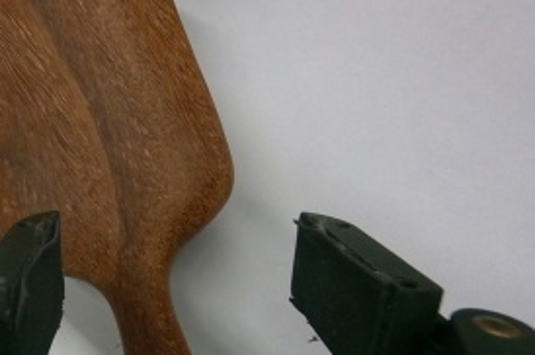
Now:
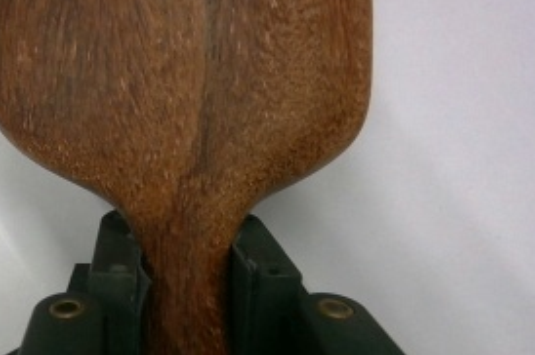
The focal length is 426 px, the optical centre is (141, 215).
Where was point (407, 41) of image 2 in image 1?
[269, 116]
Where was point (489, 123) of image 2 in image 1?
[346, 151]
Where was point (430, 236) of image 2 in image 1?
hidden
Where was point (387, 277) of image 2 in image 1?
hidden
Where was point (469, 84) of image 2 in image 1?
[322, 130]
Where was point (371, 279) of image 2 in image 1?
hidden
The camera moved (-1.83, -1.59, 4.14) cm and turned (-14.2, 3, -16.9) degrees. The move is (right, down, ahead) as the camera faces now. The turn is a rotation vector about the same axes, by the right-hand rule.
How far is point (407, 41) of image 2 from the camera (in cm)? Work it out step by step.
Match in image 1: (269, 116)
Lens distortion: small
Corrected for the turn = (269, 116) rotated by (14.2, -3, 16.9) degrees = (295, 43)
Disparity in x = 295 - 407 = -112 px
Pixels from centre = 295 - 141 = 154 px
Depth = (focal length * move right - pixels from centre * move ahead) / disparity = (426 * (-1.83) - 154 * 4.14) / (-112) = (-779.58 - 637.56) / (-112) = -1417.14 / (-112) = 12.7 cm
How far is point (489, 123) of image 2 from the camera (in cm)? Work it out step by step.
Match in image 1: (346, 151)
Lens distortion: small
Corrected for the turn = (346, 151) rotated by (14.2, -3, 16.9) degrees = (355, 104)
Disparity in x = 355 - 489 = -134 px
Pixels from centre = 355 - 141 = 214 px
Depth = (focal length * move right - pixels from centre * move ahead) / disparity = (426 * (-1.83) - 214 * 4.14) / (-134) = (-779.58 - 885.96) / (-134) = -1665.54 / (-134) = 12.4 cm
